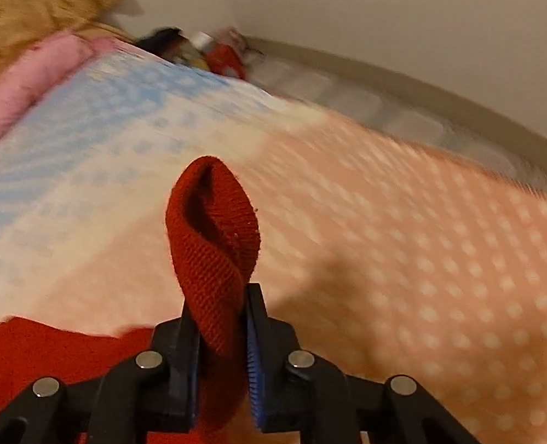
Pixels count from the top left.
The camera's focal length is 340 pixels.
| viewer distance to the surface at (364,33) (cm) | 117.0 |
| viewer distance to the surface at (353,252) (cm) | 25.4 |
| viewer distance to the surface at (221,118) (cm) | 43.8 |
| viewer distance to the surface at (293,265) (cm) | 26.1 |
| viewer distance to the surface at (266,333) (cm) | 8.7 |
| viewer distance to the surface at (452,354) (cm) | 17.9 |
